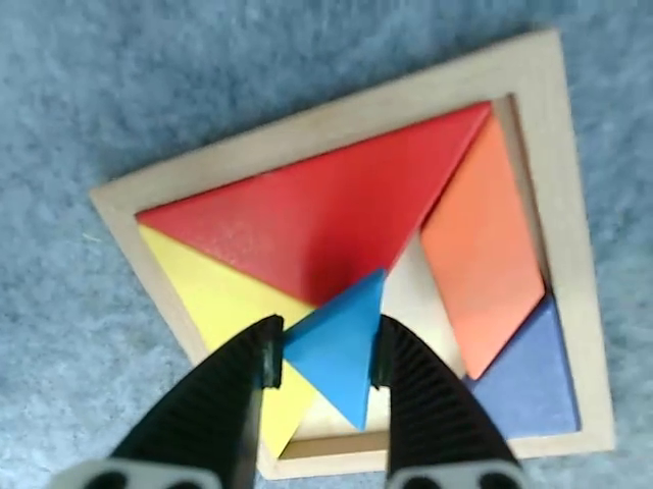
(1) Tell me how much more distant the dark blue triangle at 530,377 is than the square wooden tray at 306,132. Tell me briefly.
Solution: About 2.3 cm further away.
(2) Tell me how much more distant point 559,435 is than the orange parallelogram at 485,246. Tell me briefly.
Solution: About 2.5 cm further away.
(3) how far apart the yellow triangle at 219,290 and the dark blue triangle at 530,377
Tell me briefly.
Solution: Just about 9.2 cm.
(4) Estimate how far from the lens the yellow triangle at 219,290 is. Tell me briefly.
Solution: About 13.5 cm from the camera.
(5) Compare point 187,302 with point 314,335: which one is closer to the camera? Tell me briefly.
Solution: That would be point 314,335.
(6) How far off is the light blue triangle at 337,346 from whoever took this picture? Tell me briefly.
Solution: 11.2 cm.
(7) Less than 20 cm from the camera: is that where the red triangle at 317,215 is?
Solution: Yes
